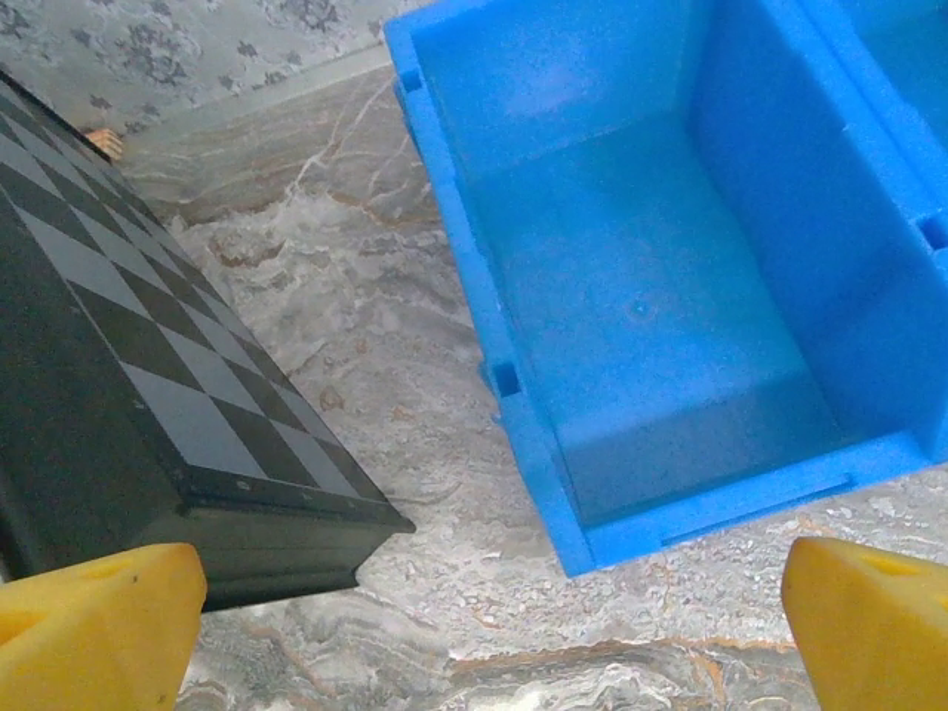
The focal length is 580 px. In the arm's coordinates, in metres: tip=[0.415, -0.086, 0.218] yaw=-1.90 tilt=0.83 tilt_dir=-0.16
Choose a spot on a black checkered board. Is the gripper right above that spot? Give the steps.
Black checkered board: pixel (148, 371)
Spot straight below the gripper: (567, 576)
Offset right in the image ≈ -0.112 m
Offset up in the image ≈ 0.058 m
Image right, in the arm's axes = (cos(yaw), sin(yaw)) = (cos(-1.90), sin(-1.90)) = (-0.323, -0.946)
Image up, in the arm's axes = (-sin(yaw), cos(yaw)) = (0.946, -0.323)
Move = offset right × image right + offset up × image up = -0.112 × (-0.323, -0.946) + 0.058 × (0.946, -0.323) = (0.091, 0.087) m
New position = tip + move = (0.415, -0.086) + (0.091, 0.087) = (0.506, 0.001) m
Distance to move = √(0.091² + 0.087²) = 0.126 m
Lined up (within 0.02 m)? 0.126 ≥ 0.02, so no
